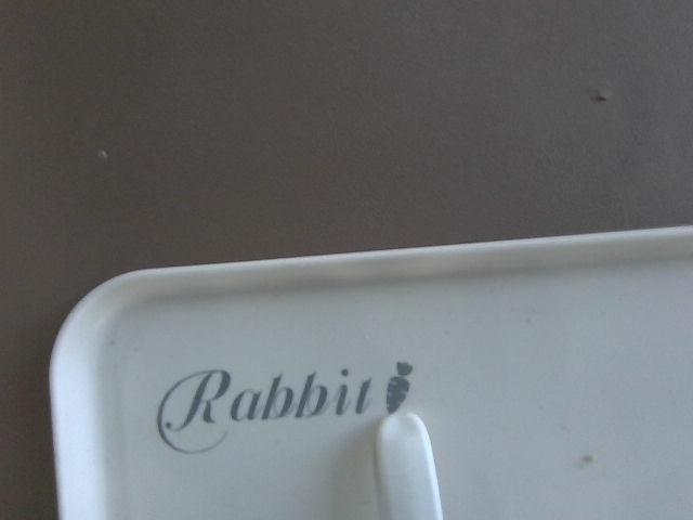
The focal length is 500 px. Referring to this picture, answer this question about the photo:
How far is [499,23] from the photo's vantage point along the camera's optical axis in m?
0.169

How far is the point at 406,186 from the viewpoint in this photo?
6.69 inches

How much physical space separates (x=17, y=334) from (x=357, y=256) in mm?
124

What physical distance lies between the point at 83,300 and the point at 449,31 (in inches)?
5.92

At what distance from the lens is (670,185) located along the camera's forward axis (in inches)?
6.48

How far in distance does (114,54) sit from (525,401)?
0.185 m

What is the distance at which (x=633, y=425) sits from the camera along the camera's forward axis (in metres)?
0.161

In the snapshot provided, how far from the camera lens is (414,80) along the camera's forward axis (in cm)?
17.0

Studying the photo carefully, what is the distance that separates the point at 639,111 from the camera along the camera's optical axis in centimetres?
16.6

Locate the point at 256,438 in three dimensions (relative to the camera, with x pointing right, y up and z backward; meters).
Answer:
(-0.031, -0.060, -0.168)

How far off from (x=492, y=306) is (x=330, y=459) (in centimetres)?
7.4

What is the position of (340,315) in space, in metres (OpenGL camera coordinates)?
(-0.002, -0.019, -0.168)

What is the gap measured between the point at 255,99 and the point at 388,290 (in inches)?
3.17

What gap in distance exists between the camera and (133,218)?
6.91 inches

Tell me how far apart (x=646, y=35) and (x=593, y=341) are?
103mm

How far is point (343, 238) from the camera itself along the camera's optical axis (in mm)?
171

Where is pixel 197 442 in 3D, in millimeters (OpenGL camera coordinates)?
(-51, -62, -170)

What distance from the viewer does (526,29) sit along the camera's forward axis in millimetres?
168
